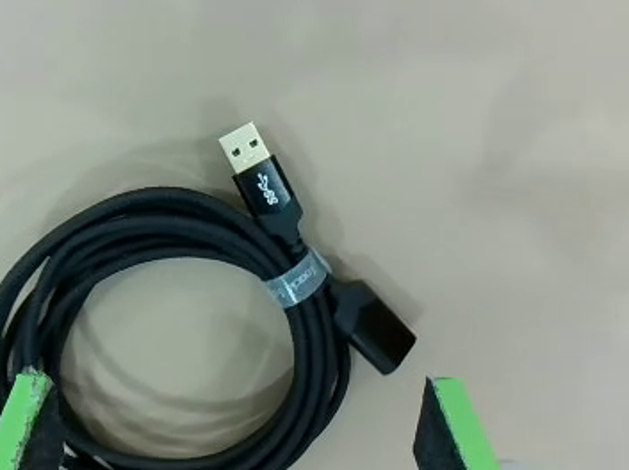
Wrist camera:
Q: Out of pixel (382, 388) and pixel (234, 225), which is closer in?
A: pixel (234, 225)
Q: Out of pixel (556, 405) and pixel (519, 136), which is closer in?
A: pixel (519, 136)
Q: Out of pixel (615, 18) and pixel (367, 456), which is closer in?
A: pixel (615, 18)
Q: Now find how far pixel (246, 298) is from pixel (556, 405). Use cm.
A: 13.3 cm
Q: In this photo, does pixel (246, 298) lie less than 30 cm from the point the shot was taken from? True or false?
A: true
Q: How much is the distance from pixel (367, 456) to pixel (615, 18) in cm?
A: 18.6 cm
